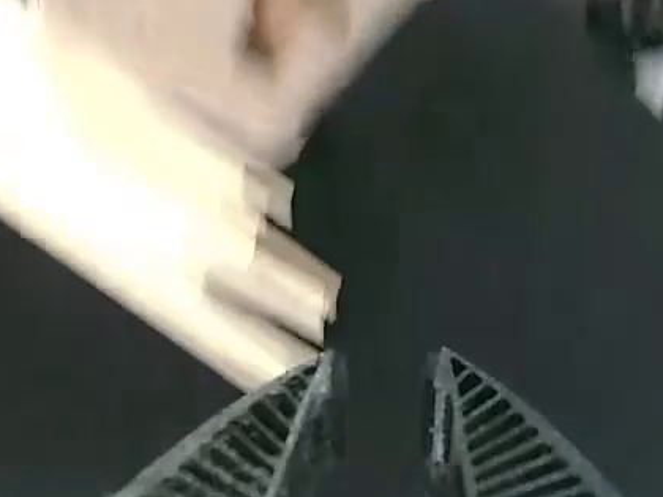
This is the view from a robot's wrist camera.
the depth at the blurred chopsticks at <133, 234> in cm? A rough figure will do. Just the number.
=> 34
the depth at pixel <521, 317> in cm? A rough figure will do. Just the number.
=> 40
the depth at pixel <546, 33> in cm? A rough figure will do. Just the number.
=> 46
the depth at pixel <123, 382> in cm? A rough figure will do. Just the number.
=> 32
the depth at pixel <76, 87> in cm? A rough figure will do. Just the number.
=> 34
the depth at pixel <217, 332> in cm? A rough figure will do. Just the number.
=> 34
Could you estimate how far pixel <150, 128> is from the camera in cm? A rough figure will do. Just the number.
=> 35
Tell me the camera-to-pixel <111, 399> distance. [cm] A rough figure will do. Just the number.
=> 32
